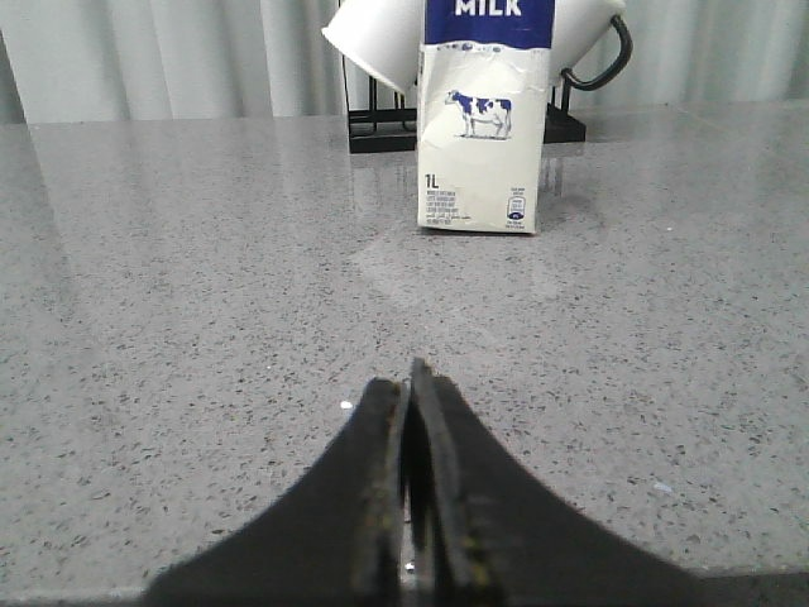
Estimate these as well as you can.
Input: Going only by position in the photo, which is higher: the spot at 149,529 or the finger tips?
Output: the finger tips
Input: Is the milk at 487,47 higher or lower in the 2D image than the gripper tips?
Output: higher
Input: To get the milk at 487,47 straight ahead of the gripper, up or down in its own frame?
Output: up
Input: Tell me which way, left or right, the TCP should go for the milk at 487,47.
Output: right
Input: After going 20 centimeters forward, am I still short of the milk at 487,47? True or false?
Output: true
